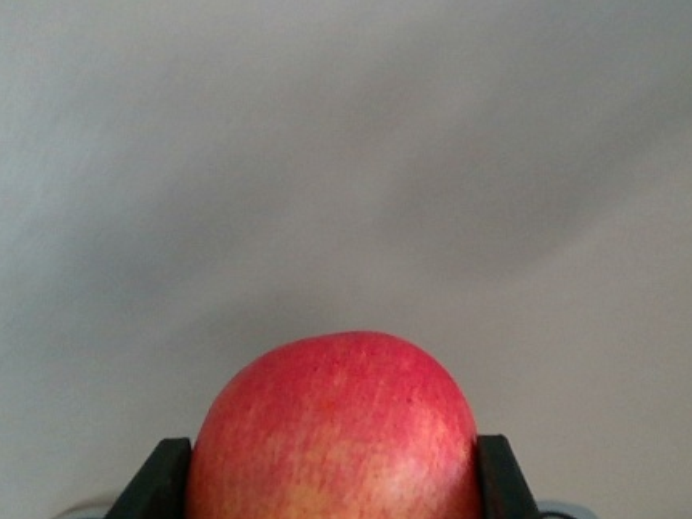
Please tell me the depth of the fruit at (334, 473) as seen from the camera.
12.6cm
